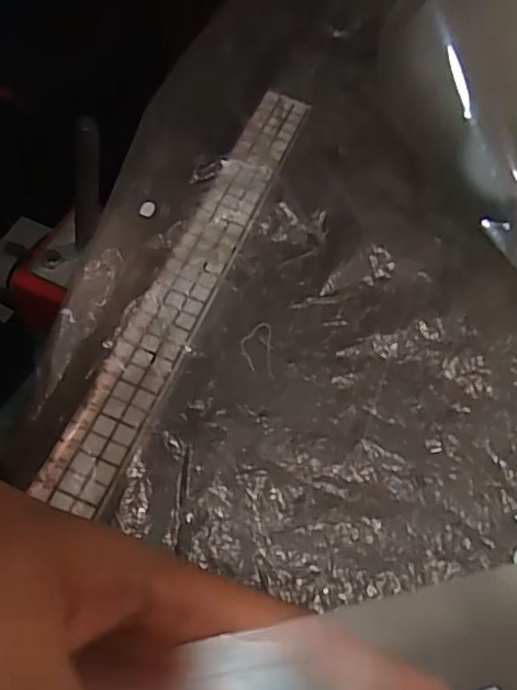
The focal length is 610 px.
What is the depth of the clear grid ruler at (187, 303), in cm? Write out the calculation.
Edges: (290, 98), (61, 508)
True span ≈ 24.6 cm
Span in pixels = sqrt((290 - 61)^2 + (508 - 98)^2) = 470 px
Depth = focal length * true span / span in pixels = 610 * 24.6 / 470 = 31.9 cm
